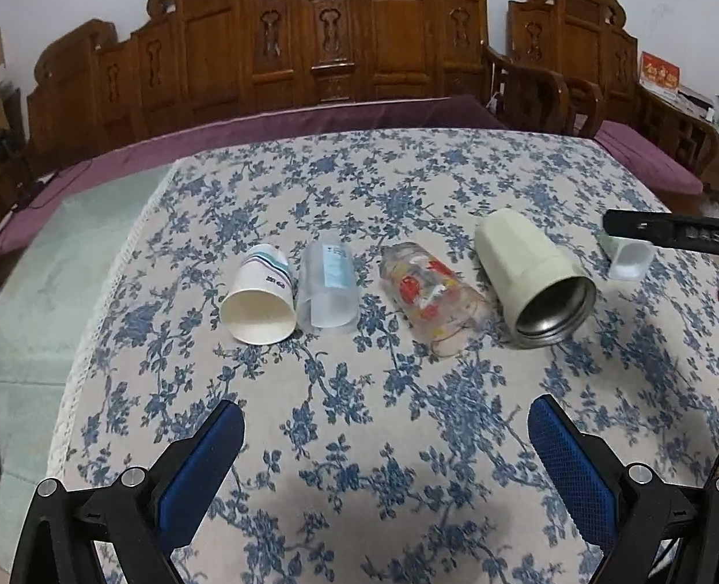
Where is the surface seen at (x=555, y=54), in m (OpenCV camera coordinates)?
(0.789, -1.006, 1.060)

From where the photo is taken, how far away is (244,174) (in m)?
0.577

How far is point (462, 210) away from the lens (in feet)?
1.544

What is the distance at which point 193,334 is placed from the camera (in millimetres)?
344

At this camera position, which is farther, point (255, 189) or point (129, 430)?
point (255, 189)

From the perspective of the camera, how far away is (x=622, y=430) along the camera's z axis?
0.240 metres

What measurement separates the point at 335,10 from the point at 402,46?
29.2 centimetres

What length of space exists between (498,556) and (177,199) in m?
0.647

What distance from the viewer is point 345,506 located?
0.227m

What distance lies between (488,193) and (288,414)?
424 millimetres

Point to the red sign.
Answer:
[659, 71]

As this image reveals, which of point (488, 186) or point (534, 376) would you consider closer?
point (534, 376)

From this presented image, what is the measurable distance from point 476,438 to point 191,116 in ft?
4.742

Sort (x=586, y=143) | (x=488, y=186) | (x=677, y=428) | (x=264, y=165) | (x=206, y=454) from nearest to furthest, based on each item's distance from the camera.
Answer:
(x=206, y=454) → (x=677, y=428) → (x=488, y=186) → (x=264, y=165) → (x=586, y=143)

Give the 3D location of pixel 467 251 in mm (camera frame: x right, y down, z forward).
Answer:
(129, -49, 410)

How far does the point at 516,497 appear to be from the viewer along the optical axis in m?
0.219

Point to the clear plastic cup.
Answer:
(329, 287)

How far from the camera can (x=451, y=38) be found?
1.060m

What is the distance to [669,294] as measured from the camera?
346 mm

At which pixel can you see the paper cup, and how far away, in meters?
[261,296], 0.302 meters
